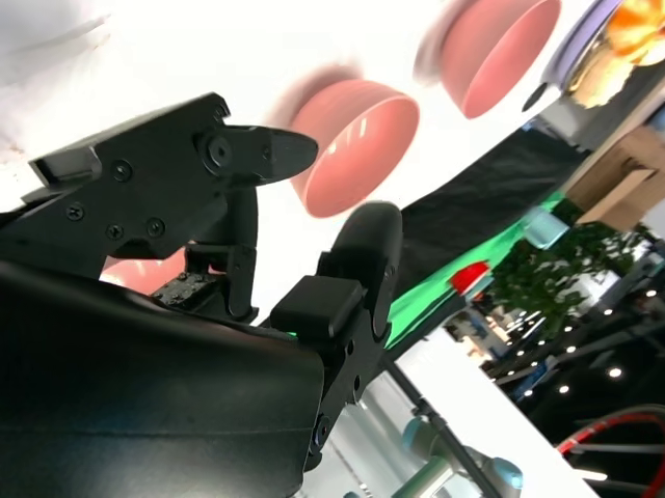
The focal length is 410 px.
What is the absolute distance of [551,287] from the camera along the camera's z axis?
11.960 feet

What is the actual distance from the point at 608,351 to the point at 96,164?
5.491 metres

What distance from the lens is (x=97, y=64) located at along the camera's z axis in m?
0.188

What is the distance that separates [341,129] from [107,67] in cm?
14.0

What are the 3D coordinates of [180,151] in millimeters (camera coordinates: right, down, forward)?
(-31, -20, 82)

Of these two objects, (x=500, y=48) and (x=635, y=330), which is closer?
(x=500, y=48)

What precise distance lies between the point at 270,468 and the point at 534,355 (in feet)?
17.791

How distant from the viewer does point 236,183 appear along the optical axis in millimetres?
96

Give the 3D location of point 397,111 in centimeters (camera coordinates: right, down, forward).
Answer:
(4.9, -11.0, 32.2)

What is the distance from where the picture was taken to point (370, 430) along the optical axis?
1.900 meters

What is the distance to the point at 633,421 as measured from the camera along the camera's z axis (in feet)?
11.677

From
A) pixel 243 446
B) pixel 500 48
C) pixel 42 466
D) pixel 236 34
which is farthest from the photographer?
pixel 500 48

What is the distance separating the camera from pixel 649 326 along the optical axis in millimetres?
4308

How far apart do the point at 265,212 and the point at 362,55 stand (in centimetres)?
16.0

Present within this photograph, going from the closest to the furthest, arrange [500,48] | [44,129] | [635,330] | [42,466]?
[42,466], [44,129], [500,48], [635,330]

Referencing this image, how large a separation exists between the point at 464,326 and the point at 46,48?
5170mm

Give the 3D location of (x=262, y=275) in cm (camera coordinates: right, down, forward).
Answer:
(-8.6, 2.8, 48.4)

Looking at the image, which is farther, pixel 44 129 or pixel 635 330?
pixel 635 330

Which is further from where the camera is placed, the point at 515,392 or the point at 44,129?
the point at 515,392

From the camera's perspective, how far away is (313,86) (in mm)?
301

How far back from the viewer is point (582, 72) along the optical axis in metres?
0.626

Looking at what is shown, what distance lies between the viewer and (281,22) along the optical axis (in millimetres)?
240

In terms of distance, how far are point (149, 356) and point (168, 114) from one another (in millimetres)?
46
